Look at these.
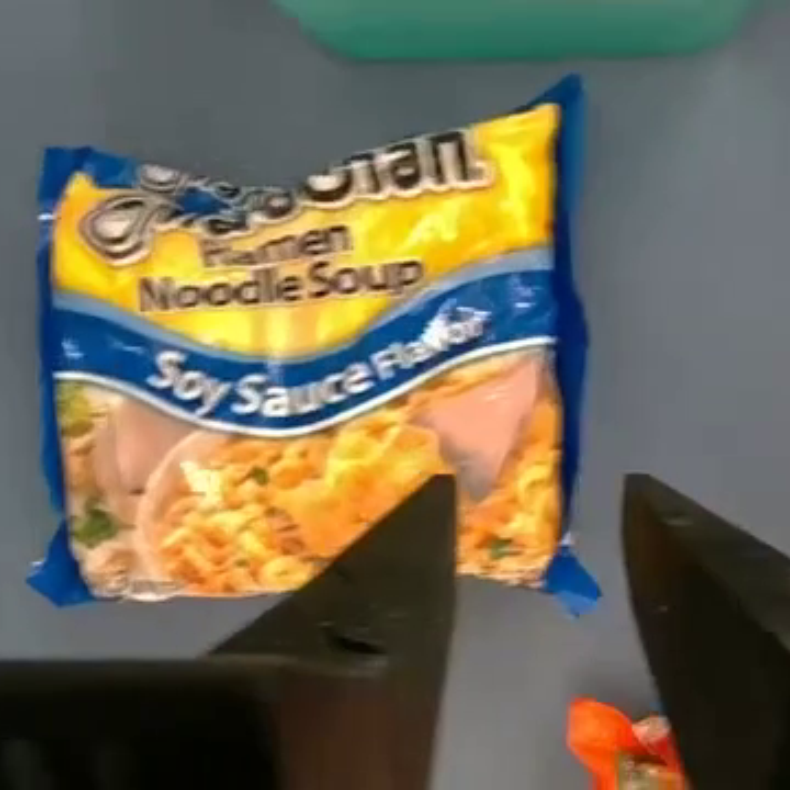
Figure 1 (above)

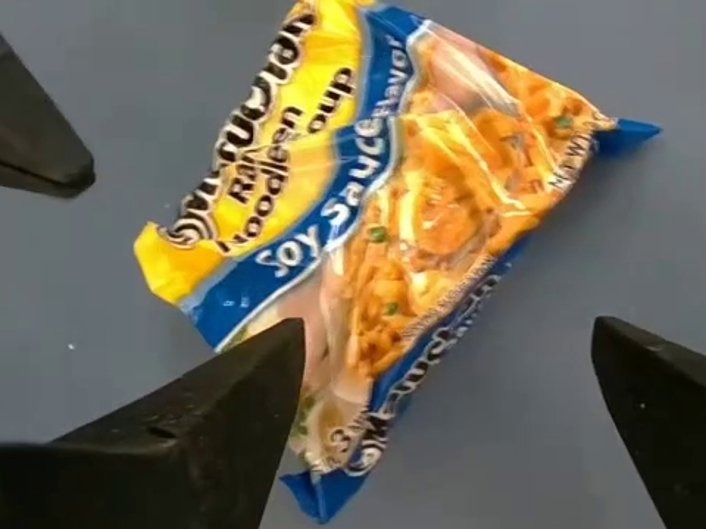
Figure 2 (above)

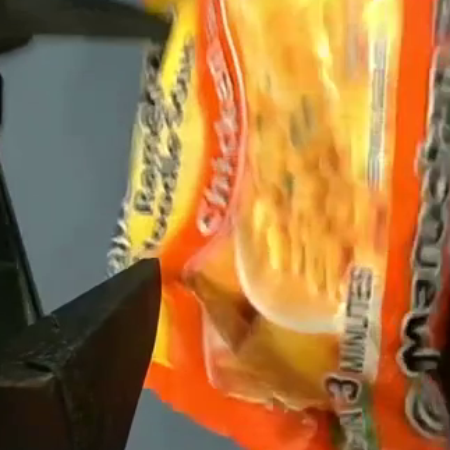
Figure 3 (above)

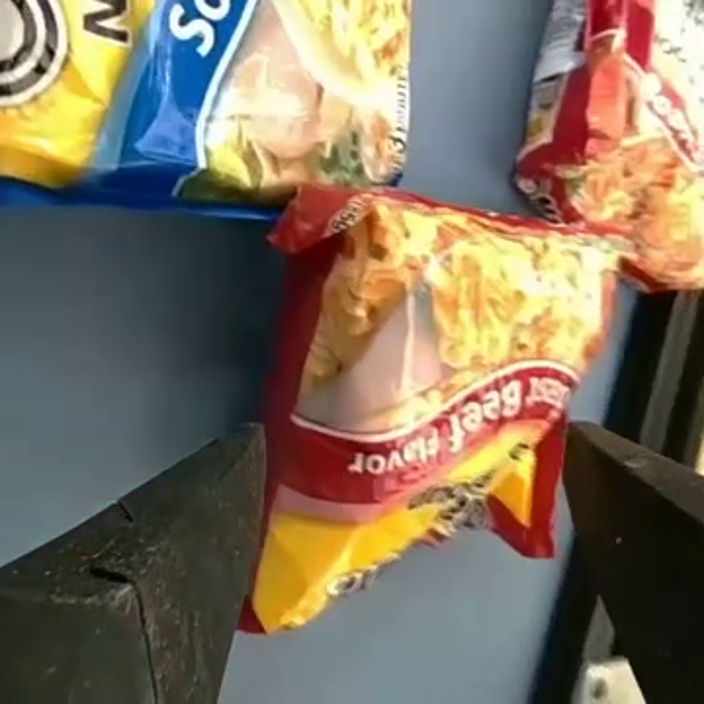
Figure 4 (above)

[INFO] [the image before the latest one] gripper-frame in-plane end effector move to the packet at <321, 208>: Right 0.4 centimetres, then up 2.5 centimetres
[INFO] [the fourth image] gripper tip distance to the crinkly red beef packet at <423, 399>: 2.9 centimetres
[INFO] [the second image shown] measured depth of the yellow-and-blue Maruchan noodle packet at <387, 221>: 11.6 centimetres
